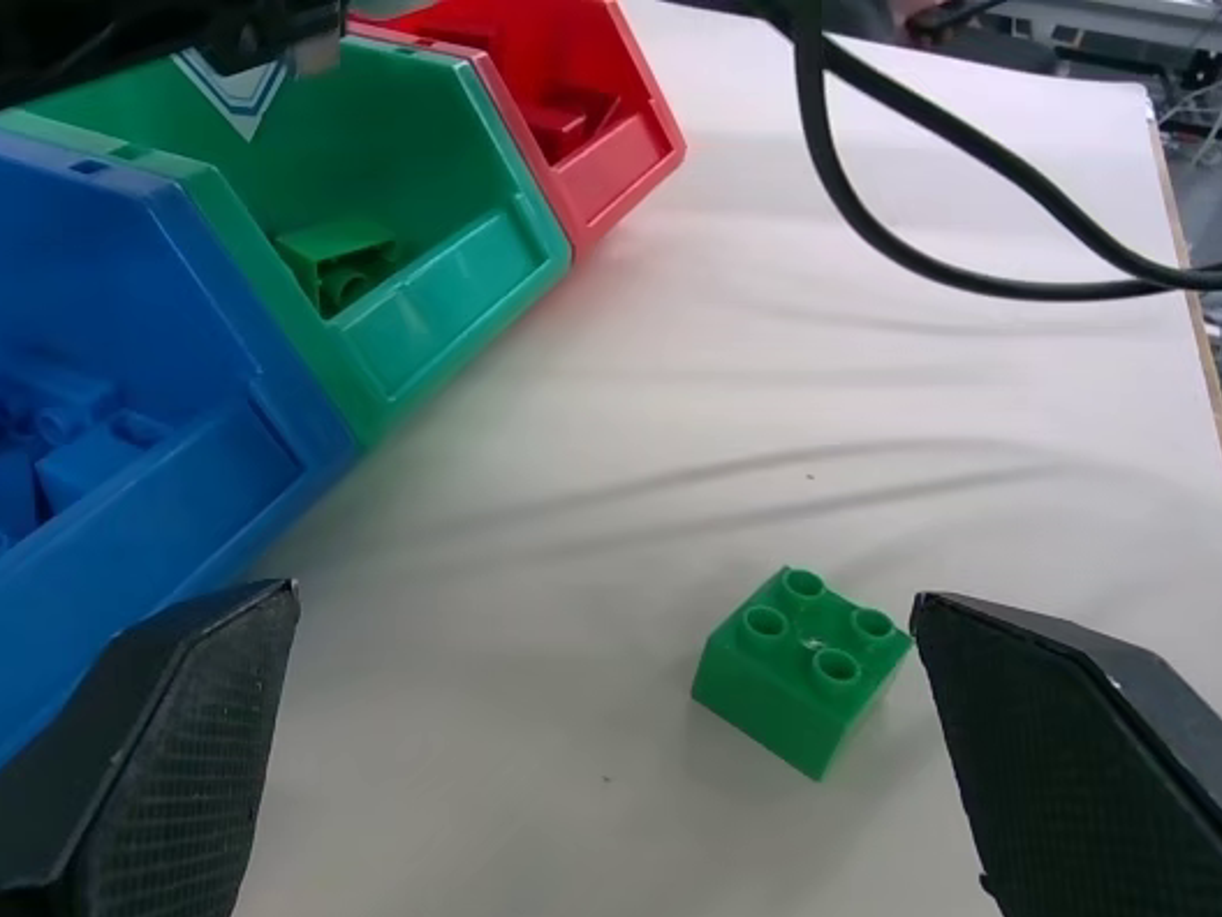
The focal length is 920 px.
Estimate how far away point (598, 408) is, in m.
0.272
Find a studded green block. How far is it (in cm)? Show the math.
Pixel: (799, 661)
Opposite edges: (729, 616), (867, 710)
Span in pixels = √((867 - 729)² + (710 - 616)²) = 167 px
Physical span ≈ 3.2 cm
Distance = focal length · physical span / span in pixels = 920 · 3.2 / 167 = 17.6 cm
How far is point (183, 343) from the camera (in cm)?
18.9
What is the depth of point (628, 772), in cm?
18.2
